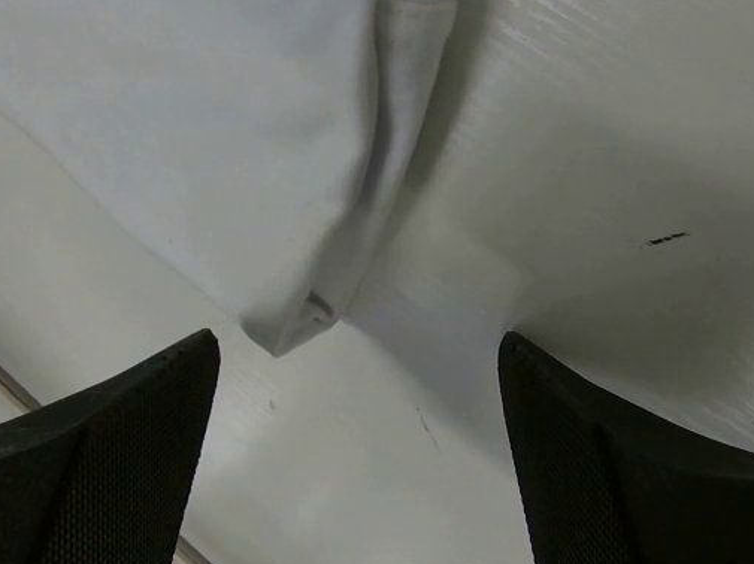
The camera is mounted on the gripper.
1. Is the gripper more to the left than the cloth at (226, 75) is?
No
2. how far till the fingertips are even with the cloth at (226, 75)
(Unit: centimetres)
5.3 cm in the pointing direction.
